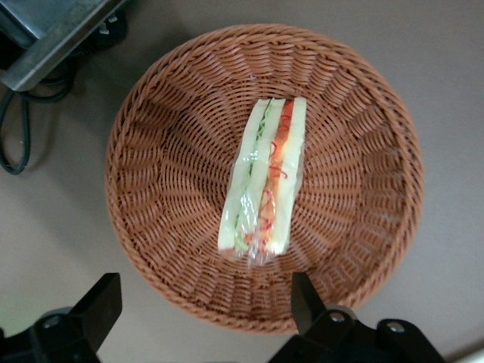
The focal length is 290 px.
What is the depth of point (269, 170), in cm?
22.4
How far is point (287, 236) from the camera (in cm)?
20.4
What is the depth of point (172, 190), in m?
0.326
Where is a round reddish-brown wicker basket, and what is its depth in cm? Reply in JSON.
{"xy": [184, 115], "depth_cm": 30.6}
